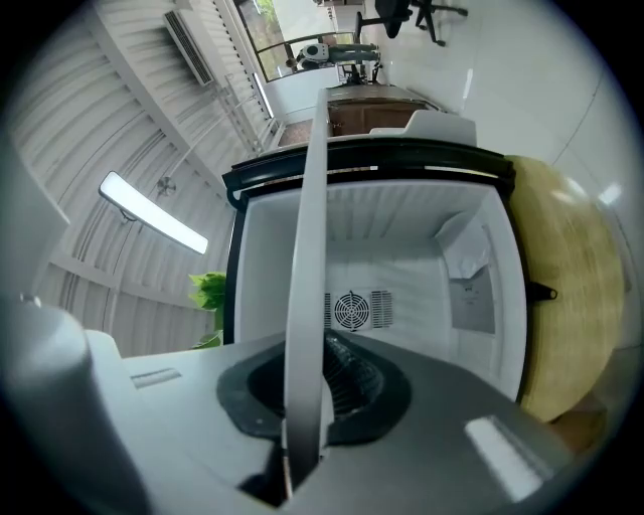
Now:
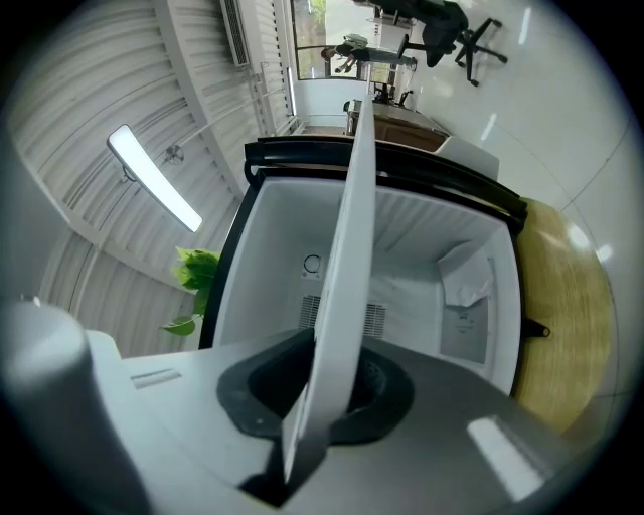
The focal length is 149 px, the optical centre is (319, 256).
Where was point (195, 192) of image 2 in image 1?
[195, 216]
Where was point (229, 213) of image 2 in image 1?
[232, 228]
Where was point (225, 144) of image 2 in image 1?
[212, 163]
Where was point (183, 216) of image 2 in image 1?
[189, 241]
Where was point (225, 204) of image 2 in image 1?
[227, 220]
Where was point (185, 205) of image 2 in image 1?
[188, 231]
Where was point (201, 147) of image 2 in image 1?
[190, 172]
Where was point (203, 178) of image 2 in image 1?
[199, 201]
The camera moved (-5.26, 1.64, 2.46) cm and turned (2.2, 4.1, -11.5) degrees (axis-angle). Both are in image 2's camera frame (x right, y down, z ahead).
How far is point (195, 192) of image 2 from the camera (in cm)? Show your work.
Match in image 1: (195, 216)
Lens distortion: too large to triangulate
Depth ≈ 174.4 cm
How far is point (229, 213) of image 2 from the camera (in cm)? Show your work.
Match in image 1: (232, 228)
Lens distortion: too large to triangulate
Depth ≈ 255.0 cm
